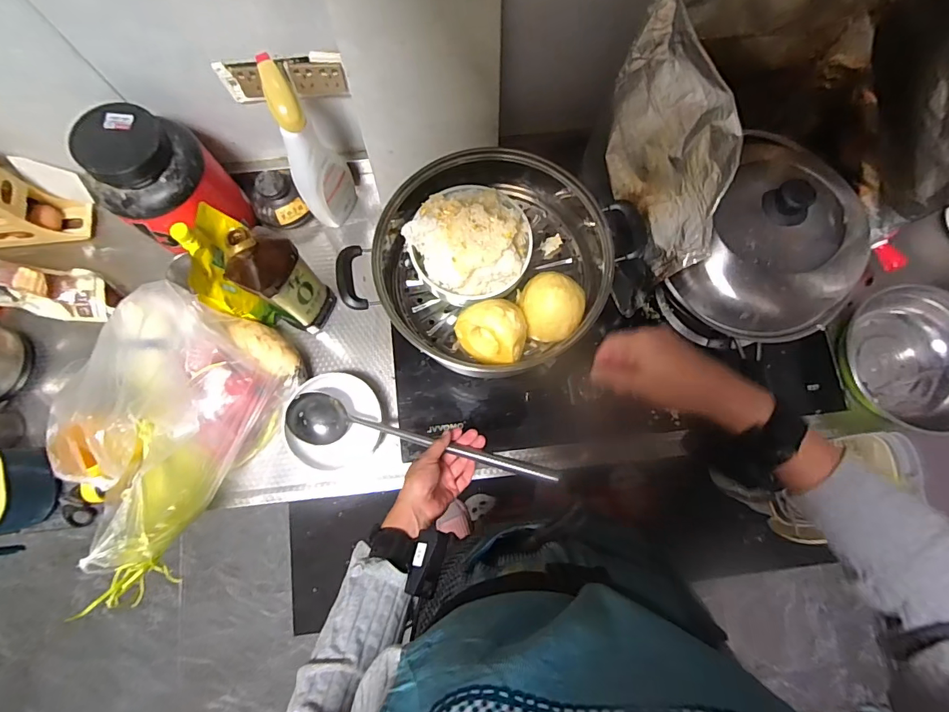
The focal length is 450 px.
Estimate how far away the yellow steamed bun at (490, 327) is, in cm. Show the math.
Endpoints: (454, 331), (527, 331)
True span ≈ 9.2 cm
Span in the image = 527 - 454 = 73 px
Depth = focal length * true span / span in the image = 450 * 9.2 / 73 = 56.7 cm
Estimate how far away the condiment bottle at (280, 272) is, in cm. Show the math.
Endpoints: (226, 237), (331, 312)
True span ≈ 18.7 cm
Span in the image = sqrt((331 - 226)^2 + (312 - 237)^2) = 129 px
Depth = focal length * true span / span in the image = 450 * 18.7 / 129 = 65.2 cm
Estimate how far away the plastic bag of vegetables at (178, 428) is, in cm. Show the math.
Endpoints: (235, 337), (78, 616)
True span ≈ 46.4 cm
Span in the image = sqrt((235 - 78)^2 + (616 - 337)^2) = 320 px
Depth = focal length * true span / span in the image = 450 * 46.4 / 320 = 65.2 cm
